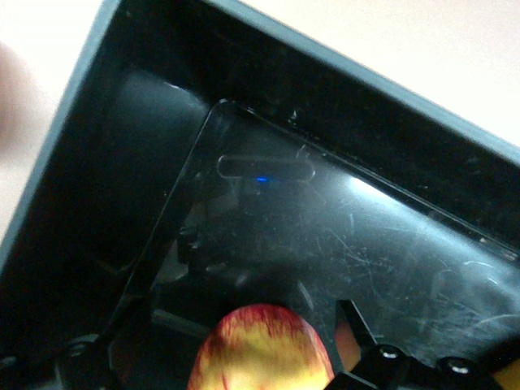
For the fingers to line up with the apple located at x=262, y=347, the hand should shift 1.0 centimeters right.
